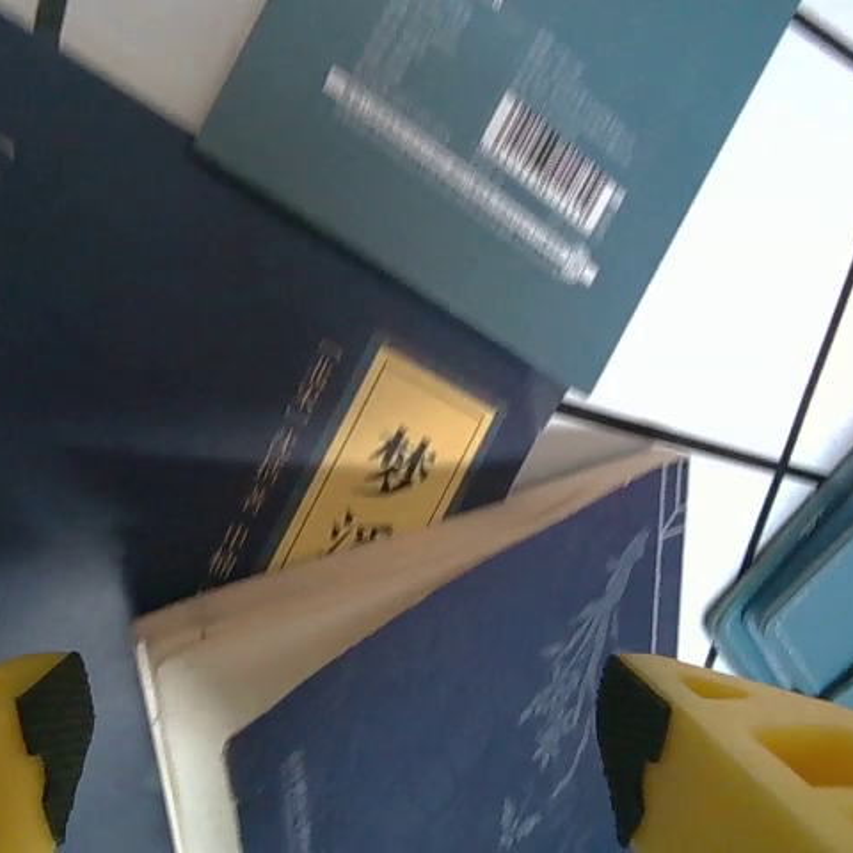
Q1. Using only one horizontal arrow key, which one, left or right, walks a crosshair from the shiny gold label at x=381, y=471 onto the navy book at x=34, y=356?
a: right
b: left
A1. b

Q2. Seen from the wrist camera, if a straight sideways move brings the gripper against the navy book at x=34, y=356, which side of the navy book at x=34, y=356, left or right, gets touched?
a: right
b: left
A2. a

